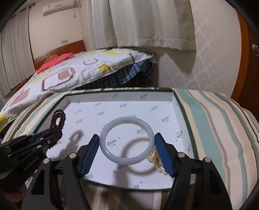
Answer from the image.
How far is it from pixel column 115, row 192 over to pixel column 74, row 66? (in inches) 31.5
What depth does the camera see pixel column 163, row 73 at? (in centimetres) 80.0
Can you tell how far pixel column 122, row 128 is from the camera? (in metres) 0.198
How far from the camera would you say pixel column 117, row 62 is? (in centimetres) 64.5
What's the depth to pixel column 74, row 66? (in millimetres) 632
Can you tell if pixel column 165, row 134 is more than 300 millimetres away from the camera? No
